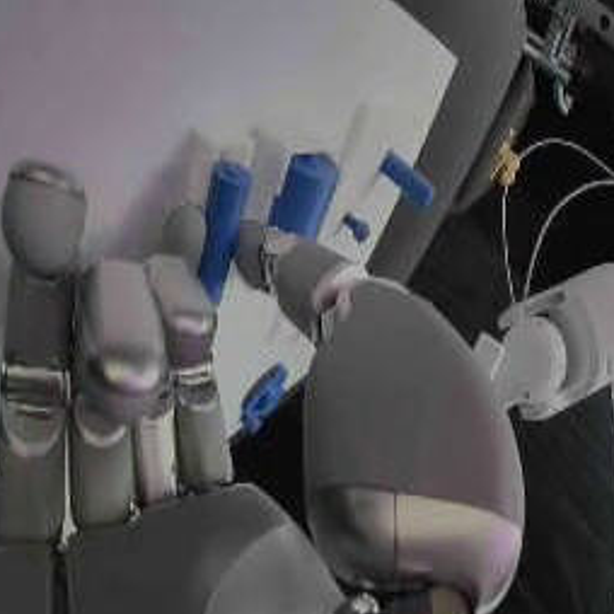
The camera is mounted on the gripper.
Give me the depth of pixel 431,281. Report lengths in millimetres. 1827
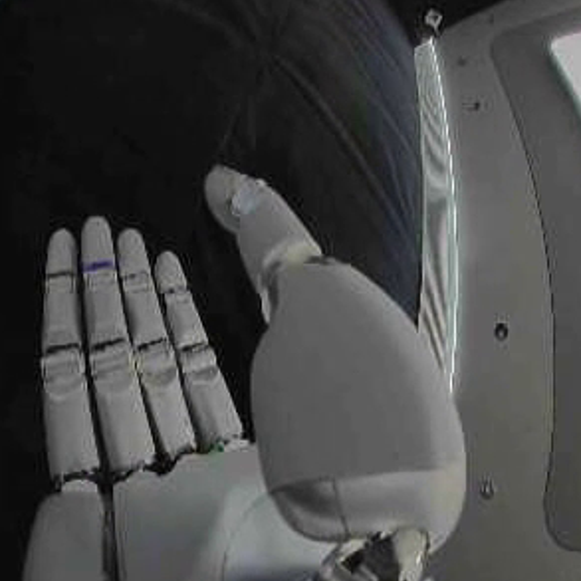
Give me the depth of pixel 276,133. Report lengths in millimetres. 866
